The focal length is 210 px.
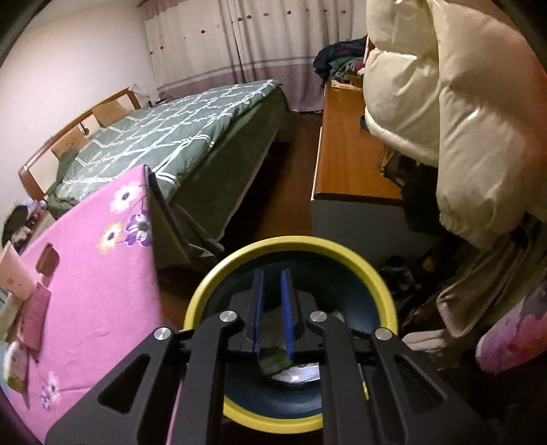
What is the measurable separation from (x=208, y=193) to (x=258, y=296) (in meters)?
0.790

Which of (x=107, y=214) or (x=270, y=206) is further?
(x=270, y=206)

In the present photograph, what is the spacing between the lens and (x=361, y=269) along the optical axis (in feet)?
0.740

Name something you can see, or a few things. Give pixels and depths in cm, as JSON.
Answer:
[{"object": "yellow-rimmed bin", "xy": [294, 245], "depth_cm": 26.8}]

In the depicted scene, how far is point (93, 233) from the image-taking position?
10.62 inches

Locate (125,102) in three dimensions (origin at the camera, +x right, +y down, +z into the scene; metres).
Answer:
(-2.008, -1.678, 2.013)

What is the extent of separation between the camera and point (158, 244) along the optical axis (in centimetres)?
52.5

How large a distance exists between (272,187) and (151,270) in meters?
1.366

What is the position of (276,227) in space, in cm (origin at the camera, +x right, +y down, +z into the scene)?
(2.7, 1.9, 127.7)

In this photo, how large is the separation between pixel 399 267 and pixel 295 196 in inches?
37.52

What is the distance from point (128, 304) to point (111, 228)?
15.7cm

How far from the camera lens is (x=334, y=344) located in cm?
6.2

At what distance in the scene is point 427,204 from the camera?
26.4cm

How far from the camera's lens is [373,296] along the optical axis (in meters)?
0.212

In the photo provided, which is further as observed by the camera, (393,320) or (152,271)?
(152,271)

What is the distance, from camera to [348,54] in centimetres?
135.6

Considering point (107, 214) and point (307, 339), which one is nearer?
point (307, 339)

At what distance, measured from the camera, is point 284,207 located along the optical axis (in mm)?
1381
